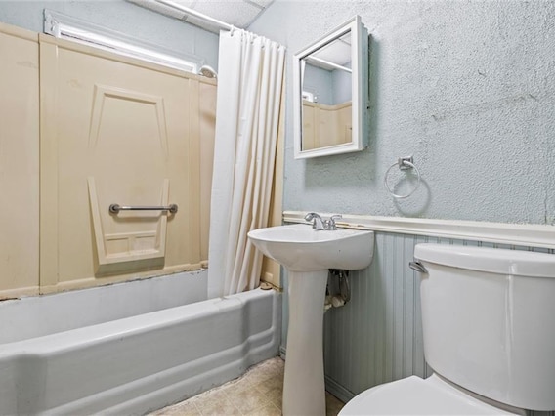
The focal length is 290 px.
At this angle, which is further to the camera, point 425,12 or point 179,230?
point 179,230

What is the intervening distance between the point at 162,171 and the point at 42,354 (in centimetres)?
120

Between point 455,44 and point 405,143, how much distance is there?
14.1 inches

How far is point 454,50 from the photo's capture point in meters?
1.00

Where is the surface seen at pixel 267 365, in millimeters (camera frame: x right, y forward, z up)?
(-57, 1621, -879)

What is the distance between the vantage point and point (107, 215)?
5.80 feet

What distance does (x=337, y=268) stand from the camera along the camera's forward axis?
120 cm

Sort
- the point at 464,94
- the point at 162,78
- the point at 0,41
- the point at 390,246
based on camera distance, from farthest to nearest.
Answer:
the point at 162,78
the point at 0,41
the point at 390,246
the point at 464,94

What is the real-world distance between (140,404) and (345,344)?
929 mm

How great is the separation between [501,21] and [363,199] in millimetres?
746

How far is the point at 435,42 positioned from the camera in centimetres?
105

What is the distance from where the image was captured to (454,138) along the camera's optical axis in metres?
1.00

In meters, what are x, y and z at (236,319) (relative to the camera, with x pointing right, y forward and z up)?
(-0.21, 1.50, -0.58)

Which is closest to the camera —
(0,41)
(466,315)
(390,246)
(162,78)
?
(466,315)

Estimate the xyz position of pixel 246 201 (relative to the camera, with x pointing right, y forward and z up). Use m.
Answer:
(-0.18, 1.69, 0.04)

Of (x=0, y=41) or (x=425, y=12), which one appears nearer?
(x=425, y=12)

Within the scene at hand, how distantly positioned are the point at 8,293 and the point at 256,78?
1738 millimetres

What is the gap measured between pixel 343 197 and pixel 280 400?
1.00 meters

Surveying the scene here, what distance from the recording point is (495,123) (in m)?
0.90

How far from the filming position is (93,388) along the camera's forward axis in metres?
1.13

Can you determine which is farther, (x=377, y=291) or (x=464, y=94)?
(x=377, y=291)

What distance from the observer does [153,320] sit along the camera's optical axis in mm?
1274

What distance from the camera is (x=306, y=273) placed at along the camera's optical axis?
47.0 inches
